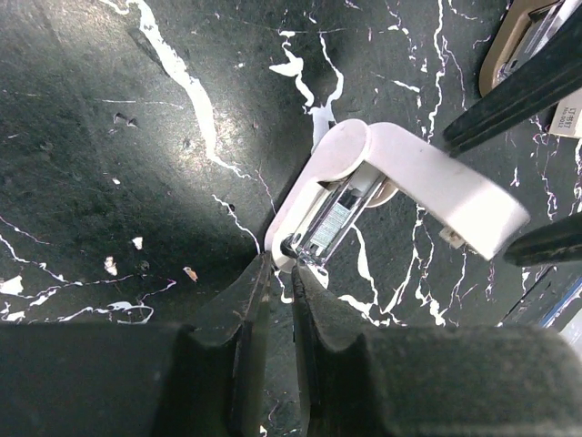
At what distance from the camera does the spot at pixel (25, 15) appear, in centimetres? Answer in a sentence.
That's 8.8 cm.
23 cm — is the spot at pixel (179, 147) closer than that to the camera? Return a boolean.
true
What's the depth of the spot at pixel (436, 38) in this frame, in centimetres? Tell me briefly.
Roughly 15.9 cm.
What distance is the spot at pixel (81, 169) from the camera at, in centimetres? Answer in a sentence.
It's roughly 10.6 cm from the lens.
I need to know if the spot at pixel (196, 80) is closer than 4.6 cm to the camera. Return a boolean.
false
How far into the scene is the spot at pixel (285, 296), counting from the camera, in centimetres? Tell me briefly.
Depth: 16.6 cm.
